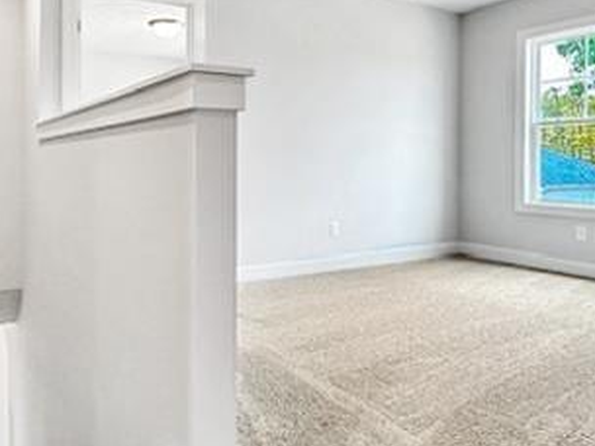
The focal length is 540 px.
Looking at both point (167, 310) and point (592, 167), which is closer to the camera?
point (167, 310)

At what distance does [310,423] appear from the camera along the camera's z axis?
1.95 metres

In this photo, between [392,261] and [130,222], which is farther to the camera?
[392,261]

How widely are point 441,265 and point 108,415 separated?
3577 mm

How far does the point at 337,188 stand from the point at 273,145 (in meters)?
0.75

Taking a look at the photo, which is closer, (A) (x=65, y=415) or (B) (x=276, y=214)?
(A) (x=65, y=415)

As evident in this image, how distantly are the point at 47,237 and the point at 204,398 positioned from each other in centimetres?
207

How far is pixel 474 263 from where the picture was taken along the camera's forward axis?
511 cm

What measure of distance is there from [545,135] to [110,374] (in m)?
4.25

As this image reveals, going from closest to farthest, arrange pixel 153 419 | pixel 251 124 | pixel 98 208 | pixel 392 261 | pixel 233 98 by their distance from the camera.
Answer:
pixel 233 98, pixel 153 419, pixel 98 208, pixel 251 124, pixel 392 261

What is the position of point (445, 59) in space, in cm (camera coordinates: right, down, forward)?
(139, -160, 531)

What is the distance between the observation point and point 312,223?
454 centimetres

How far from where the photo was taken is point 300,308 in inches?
138

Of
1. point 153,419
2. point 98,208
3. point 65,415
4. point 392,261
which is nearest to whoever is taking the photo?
point 153,419

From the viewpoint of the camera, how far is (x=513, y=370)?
2521mm

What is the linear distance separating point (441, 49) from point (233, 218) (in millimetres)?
4492

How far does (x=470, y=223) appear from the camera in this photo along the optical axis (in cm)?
546

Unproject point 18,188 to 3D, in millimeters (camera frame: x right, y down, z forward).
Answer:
(-2063, -256, 3740)

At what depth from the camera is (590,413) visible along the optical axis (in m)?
2.13

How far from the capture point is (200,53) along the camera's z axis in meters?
3.83

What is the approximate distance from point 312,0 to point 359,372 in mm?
3154

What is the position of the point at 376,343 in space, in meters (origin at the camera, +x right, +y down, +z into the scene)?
(0.38, 0.59, 2.85)

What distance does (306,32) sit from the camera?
4.38 metres
